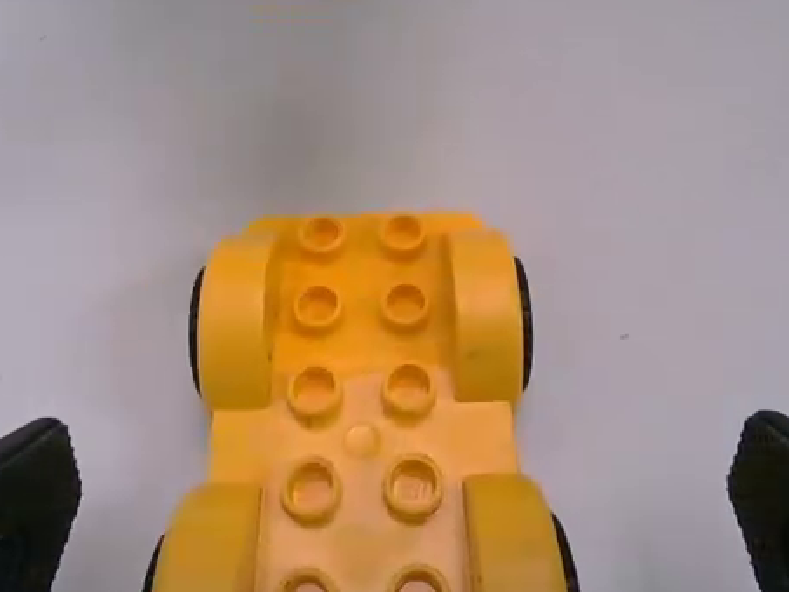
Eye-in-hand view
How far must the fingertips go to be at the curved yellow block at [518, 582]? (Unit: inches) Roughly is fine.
1
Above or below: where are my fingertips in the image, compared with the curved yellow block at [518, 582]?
above
